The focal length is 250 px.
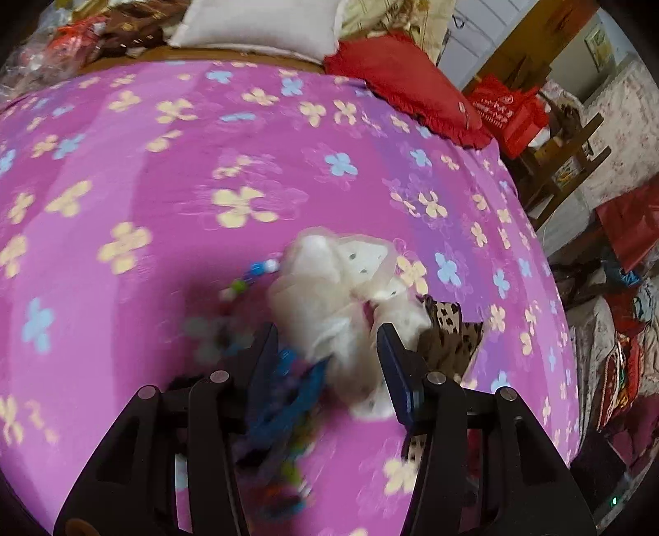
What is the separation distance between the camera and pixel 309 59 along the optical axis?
0.44 metres

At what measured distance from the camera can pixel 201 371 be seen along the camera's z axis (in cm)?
12.8

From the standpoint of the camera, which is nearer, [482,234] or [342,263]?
[342,263]

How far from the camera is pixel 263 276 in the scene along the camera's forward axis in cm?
16.8

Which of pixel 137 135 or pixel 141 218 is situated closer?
pixel 141 218

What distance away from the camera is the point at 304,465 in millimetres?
124

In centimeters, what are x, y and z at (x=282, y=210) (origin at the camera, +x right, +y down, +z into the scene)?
(-3.5, -4.7, 19.7)

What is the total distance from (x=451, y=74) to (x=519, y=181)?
53.4cm

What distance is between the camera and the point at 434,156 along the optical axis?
1.153ft

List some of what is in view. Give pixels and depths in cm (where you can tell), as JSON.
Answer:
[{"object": "white pillow", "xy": [255, 24]}, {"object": "red frilled cushion", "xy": [412, 86], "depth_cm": 39.5}, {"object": "white dotted scrunchie", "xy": [346, 297], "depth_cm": 14.6}, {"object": "leopard-print bow", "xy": [448, 330], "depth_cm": 17.9}]

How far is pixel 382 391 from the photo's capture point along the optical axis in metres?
0.13

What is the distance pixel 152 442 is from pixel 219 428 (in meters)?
0.02

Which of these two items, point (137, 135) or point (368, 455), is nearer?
point (368, 455)

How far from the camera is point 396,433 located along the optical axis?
153mm

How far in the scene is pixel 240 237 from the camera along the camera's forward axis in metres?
0.17

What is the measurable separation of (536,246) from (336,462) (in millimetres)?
557

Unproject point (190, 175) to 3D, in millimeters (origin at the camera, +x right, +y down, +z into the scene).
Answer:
(-112, -78, 177)

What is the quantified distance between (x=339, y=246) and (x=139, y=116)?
0.853 feet
